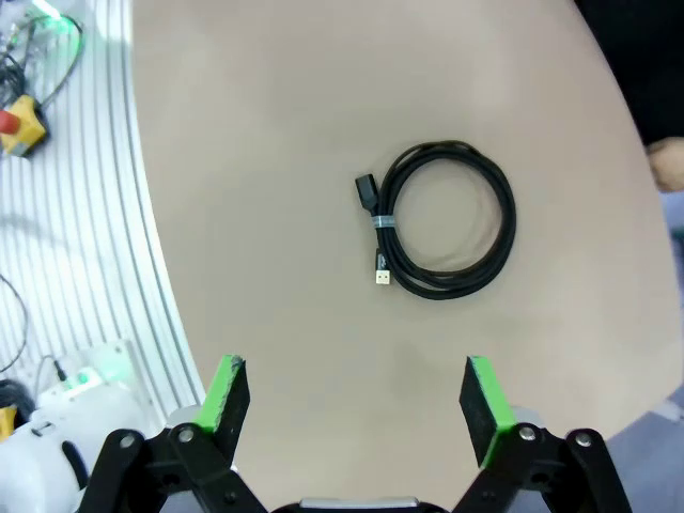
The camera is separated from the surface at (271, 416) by 0.355 metres.
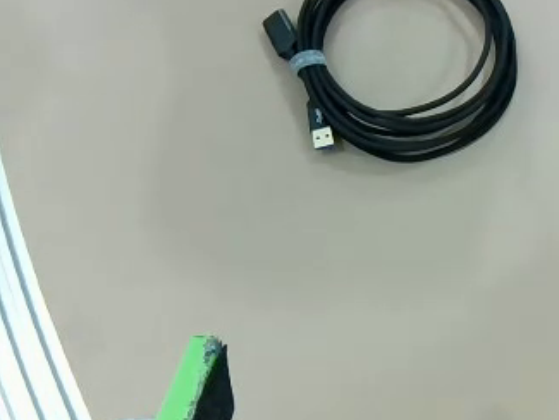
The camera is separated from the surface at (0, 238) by 0.552 metres.
